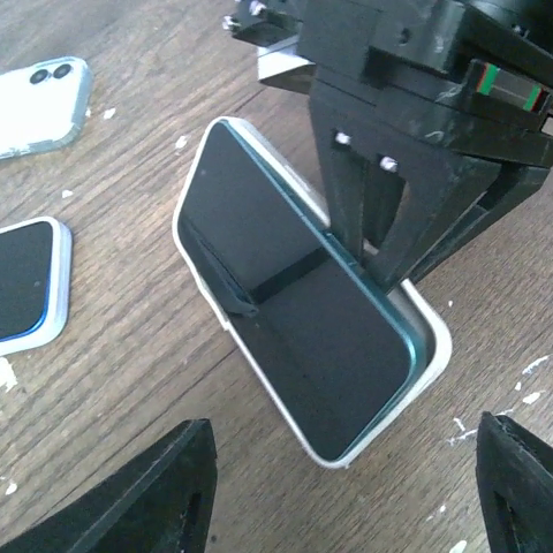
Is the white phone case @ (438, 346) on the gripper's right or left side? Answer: Right
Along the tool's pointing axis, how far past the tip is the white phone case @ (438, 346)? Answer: Approximately 5.3 cm
